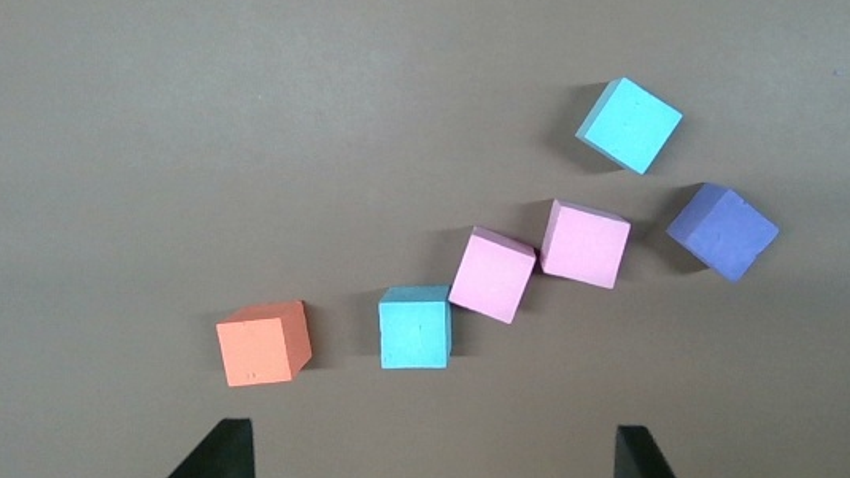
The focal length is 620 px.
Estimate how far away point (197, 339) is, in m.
0.613
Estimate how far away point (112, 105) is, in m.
0.580
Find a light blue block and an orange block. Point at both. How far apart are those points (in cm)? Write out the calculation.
Light blue block: pixel (413, 326), depth ≈ 54.5 cm
Orange block: pixel (262, 343), depth ≈ 54.8 cm
Gap in the image plane ≈ 13.6 cm
Depth gap = 54.8 - 54.5 = 0.3 cm
Total distance = √(gap in the image plane² + depth gap²) = √(13.6² + 0.3²) = 13.6 cm
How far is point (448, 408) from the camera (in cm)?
61.7
